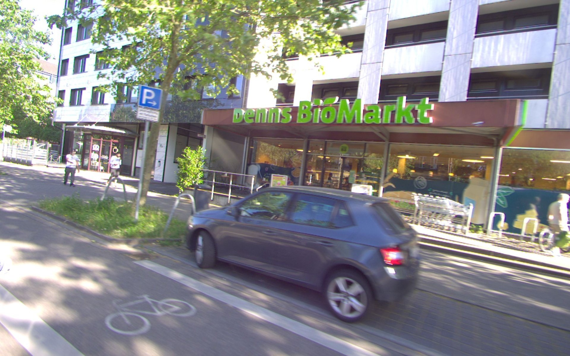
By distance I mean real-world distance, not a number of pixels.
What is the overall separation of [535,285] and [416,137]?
24.7 ft

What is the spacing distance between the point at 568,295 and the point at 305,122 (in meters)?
8.29

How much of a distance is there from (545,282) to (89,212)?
10.1m

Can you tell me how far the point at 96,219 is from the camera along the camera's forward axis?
6.40 metres

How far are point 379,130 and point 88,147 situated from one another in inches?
1157

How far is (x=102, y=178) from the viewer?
19995 millimetres

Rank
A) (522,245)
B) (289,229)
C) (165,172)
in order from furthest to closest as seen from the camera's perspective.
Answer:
(165,172) > (522,245) > (289,229)

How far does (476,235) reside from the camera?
10089 millimetres

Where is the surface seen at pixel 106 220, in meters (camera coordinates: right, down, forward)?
(-3.96, 0.73, 6.44)

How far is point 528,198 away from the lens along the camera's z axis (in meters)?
10.3

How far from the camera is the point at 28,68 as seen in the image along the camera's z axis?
19.8 metres

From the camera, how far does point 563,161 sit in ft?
36.8

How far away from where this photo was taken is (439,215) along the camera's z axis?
1044cm

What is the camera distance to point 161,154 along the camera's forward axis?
2234 centimetres

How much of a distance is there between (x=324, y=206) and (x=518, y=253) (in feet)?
24.4

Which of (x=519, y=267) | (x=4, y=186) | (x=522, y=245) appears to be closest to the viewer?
(x=519, y=267)

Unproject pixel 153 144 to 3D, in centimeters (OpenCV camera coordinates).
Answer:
(-341, -102, 750)

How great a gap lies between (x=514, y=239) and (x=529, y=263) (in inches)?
137

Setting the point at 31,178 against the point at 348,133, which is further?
the point at 31,178

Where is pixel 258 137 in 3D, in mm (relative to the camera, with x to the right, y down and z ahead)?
(-1557, -2636, 16619)

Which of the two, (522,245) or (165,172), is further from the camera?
(165,172)

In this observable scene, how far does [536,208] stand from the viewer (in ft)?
33.1
